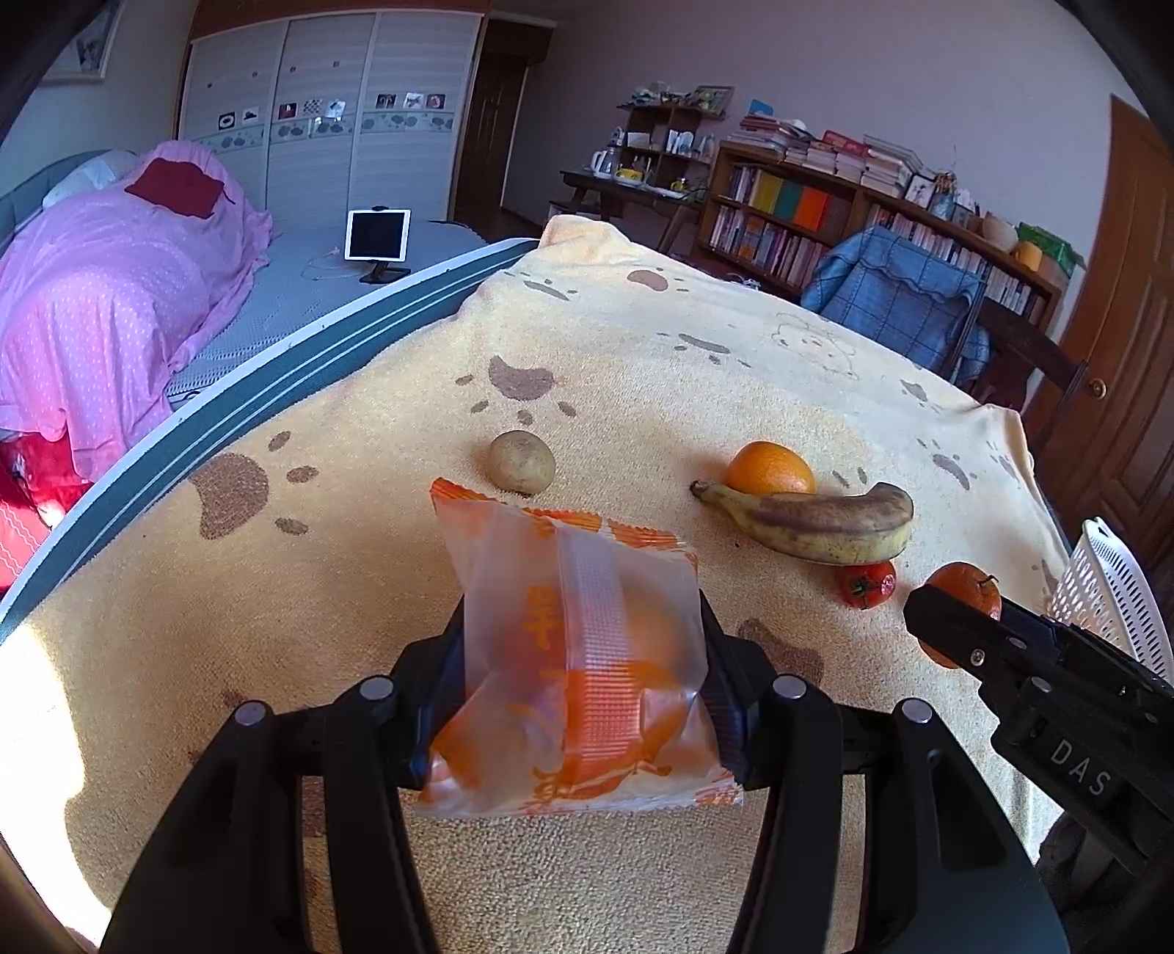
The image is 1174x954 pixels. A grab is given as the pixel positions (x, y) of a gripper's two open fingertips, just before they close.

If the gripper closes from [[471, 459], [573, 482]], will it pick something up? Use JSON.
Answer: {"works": true}

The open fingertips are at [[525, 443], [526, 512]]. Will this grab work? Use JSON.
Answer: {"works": true}

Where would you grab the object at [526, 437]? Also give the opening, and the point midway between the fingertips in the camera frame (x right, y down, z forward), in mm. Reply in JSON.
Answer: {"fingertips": [[431, 478], [602, 473]], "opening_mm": 75, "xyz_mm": [-26, -4, 191]}

